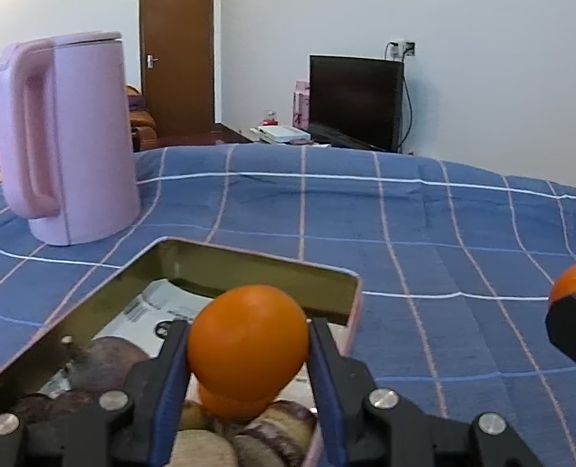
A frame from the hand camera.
- Estimate the distance from the camera to the printed packet located at [161, 305]. Use centimetres. Answer in JSON.
- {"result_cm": 25.8}
- How much more distant than the orange located at [248, 347] is the open metal tin located at [322, 274]? Use centimetres. Answer in JSON.
- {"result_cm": 14.1}
- is the camera less than 20 cm away from the pink kettle located at [65, 138]
Answer in JSON.
- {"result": false}
- What distance separates the pink kettle located at [65, 138] from the open metal tin located at [322, 274]? Use centimetres. Answer in JSON.
- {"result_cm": 26.3}
- the point at [540, 140] vs the point at [284, 170], which is further away
Answer in JSON.
- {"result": "point at [540, 140]"}
- how far away is the point at [178, 66] from the camera in this shot
Use centimetres. Answer in JSON.
- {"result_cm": 386.0}
- please estimate depth for the point at [436, 64]
Use centimetres. Answer in JSON.
- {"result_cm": 144.0}
- How far is the point at [219, 91] from where the picture was taken? Use centimetres. Answer in JSON.
- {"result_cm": 421.3}
